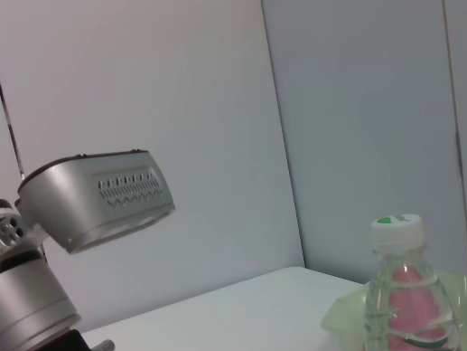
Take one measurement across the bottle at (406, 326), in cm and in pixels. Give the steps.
True span ≈ 5.7 cm
Opposite edges: (366, 331), (457, 322)
Span in the image = sqrt((457 - 366)^2 + (331 - 322)^2) = 91 px
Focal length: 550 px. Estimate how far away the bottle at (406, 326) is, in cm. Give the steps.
Distance = focal length * true span / span in the image = 550 * 5.7 / 91 = 34.5 cm
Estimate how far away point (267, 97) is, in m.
0.93
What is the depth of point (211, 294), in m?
0.89
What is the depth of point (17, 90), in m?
0.74
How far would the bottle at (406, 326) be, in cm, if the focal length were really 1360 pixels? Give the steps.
Distance = focal length * true span / span in the image = 1360 * 5.7 / 91 = 85.2 cm
